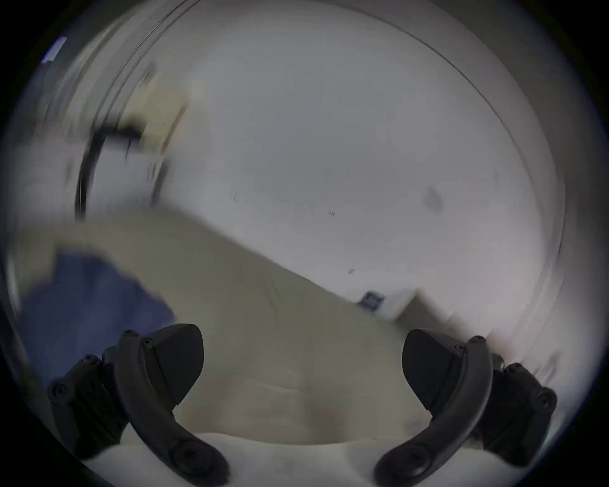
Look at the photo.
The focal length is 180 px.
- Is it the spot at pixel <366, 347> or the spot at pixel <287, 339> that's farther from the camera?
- the spot at pixel <366, 347>
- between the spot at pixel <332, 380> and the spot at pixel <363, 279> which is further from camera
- the spot at pixel <363, 279>
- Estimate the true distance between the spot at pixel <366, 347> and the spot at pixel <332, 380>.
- 34.8 cm
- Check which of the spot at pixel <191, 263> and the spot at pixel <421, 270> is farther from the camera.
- the spot at pixel <421, 270>
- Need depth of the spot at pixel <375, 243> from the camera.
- 120.5 cm
